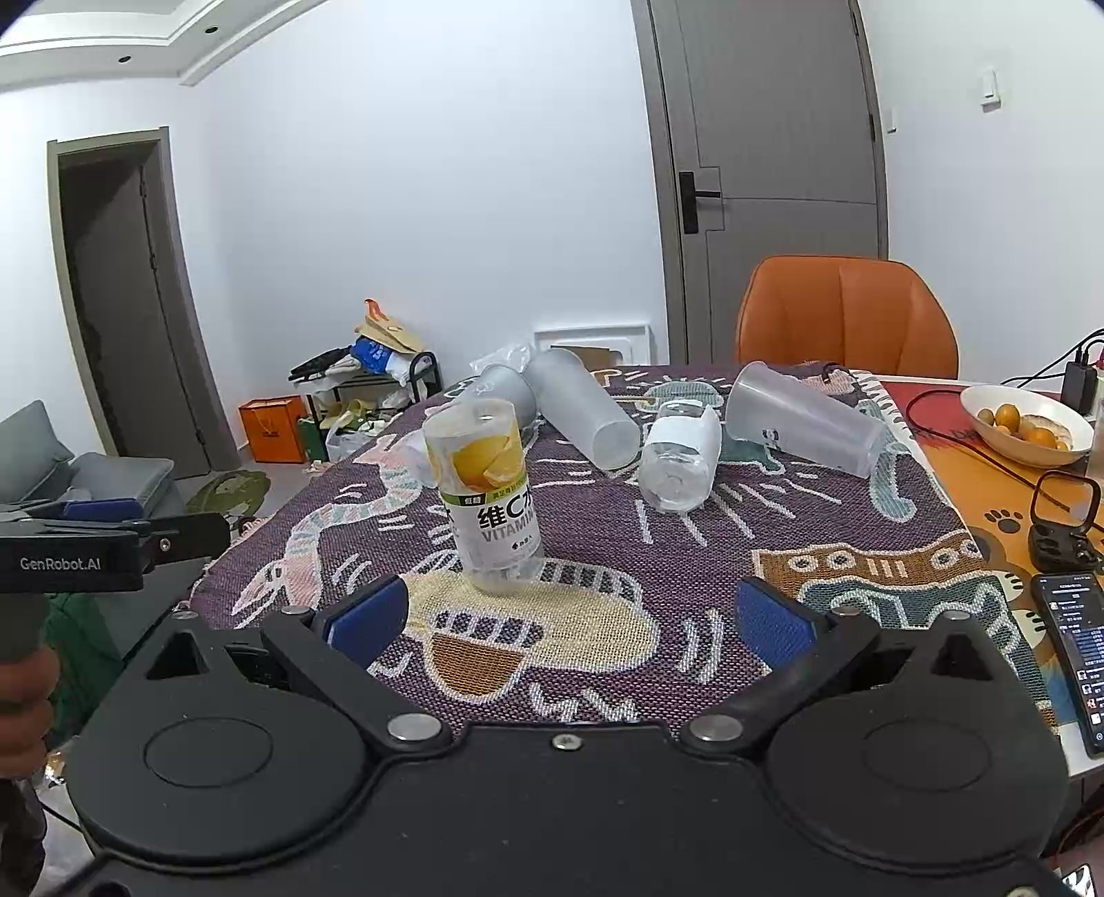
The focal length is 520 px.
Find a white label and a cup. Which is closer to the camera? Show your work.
White label: pixel (496, 528), depth ≈ 31.9 cm
Cup: pixel (573, 403), depth ≈ 51.6 cm
Depths: 31.9 < 51.6
Answer: white label
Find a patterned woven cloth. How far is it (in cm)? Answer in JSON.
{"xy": [626, 631], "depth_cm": 30.1}
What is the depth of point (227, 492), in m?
2.200
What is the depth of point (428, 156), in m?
1.737
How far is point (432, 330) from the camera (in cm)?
206.7
